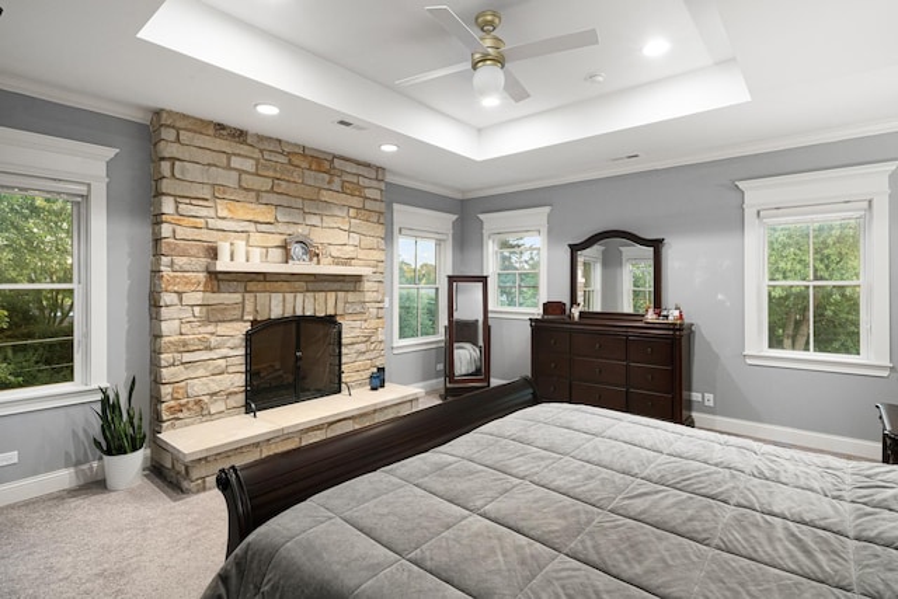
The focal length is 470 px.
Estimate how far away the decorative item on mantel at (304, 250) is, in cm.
417.4
